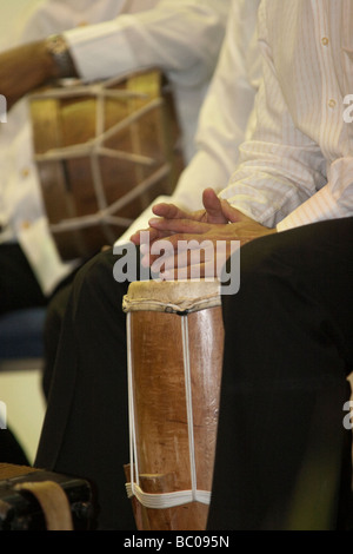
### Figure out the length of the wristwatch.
7 cm

